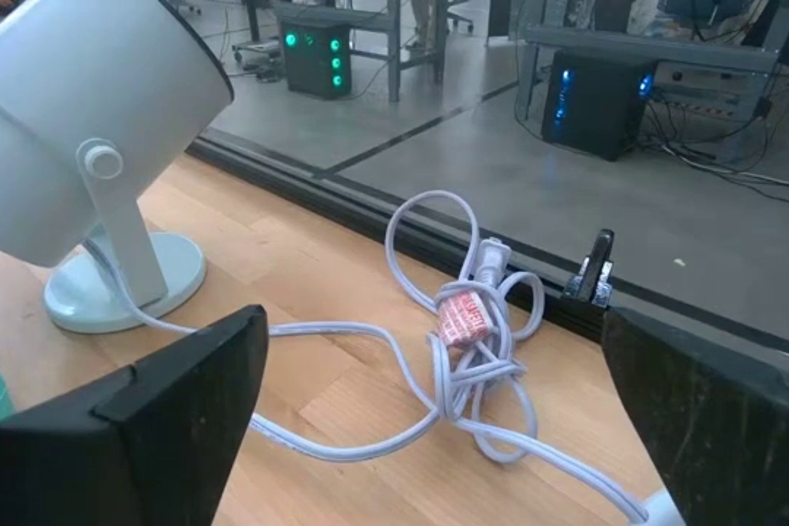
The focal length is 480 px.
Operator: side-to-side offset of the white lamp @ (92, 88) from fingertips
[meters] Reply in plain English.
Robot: The sideways correction needed to align the end effector with the white lamp @ (92, 88) is 0.162 m to the left.
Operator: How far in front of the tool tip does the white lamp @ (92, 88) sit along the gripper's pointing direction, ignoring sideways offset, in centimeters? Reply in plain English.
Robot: The along-axis distance from the fingertips to the white lamp @ (92, 88) works out to 15.9 cm.
